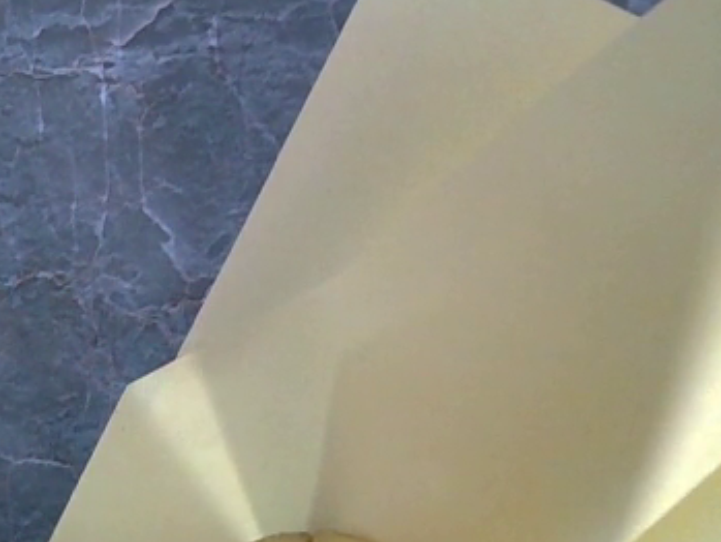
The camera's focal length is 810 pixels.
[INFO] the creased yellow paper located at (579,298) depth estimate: 7.7 cm.
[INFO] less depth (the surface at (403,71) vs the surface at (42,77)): The surface at (403,71).
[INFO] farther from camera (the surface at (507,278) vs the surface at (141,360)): The surface at (141,360).
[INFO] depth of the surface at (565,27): 8.1 cm.
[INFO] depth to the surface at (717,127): 7.2 cm.
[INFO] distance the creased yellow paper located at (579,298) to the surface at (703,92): 2.1 cm.
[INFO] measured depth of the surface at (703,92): 7.3 cm.
